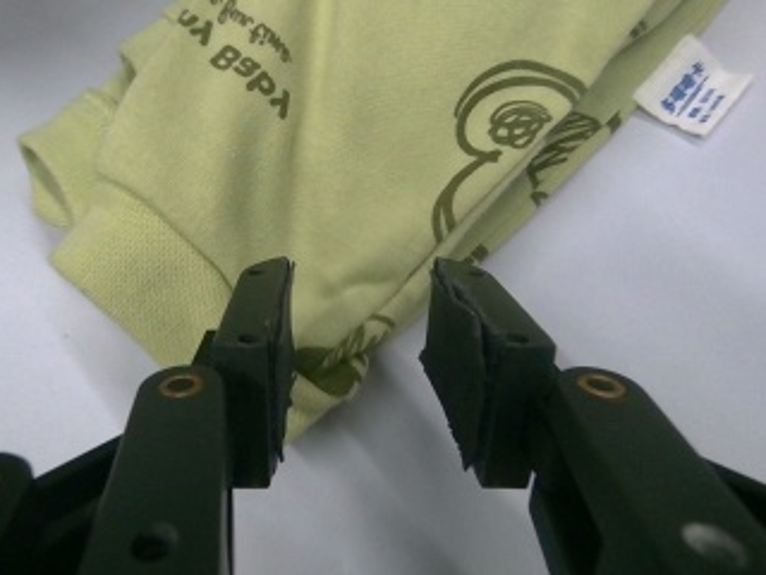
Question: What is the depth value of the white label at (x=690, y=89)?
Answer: 5.5 inches, roughly.

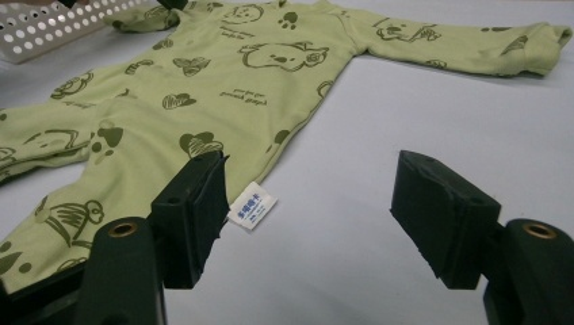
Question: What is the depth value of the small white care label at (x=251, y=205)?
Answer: 6.7 inches, roughly.

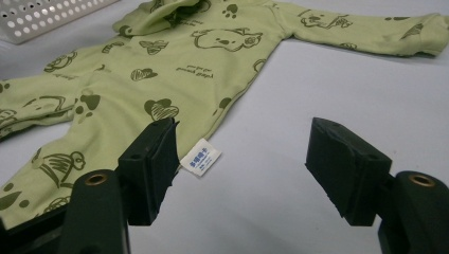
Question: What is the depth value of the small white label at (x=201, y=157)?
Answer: 6.6 inches, roughly.

